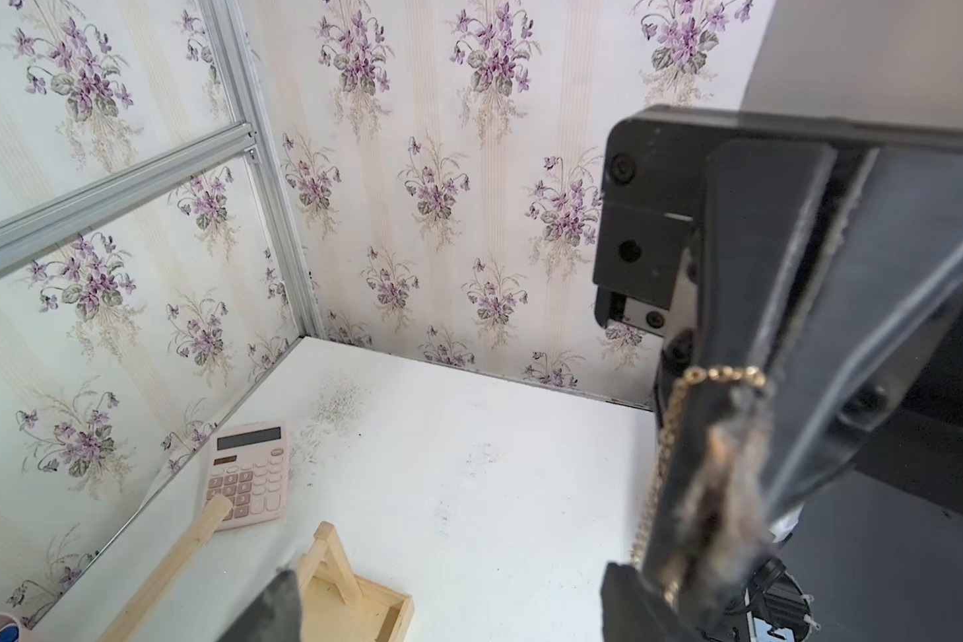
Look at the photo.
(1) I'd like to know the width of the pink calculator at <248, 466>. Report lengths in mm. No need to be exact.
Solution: approximately 126 mm
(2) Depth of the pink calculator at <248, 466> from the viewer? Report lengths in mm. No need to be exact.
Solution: approximately 670 mm
